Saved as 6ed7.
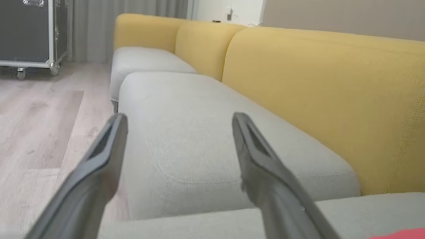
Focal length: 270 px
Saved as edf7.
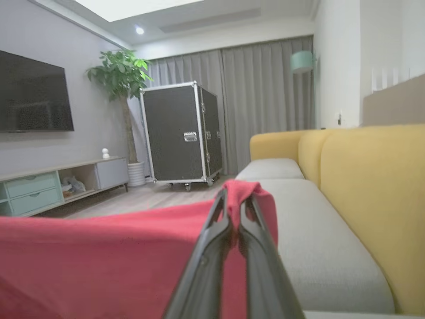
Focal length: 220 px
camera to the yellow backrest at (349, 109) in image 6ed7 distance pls around 0.85 m
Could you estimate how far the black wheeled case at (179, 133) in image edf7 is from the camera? around 2.69 m
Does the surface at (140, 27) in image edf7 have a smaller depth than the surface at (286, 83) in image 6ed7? nope
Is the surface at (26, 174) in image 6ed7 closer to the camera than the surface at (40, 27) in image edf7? yep
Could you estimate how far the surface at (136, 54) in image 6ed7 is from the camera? around 2.03 m
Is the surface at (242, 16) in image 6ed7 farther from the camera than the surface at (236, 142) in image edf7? nope
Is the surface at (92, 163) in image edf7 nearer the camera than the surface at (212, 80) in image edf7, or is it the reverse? the surface at (92, 163) in image edf7
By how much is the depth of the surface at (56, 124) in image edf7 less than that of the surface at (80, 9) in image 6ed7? 0.48 m
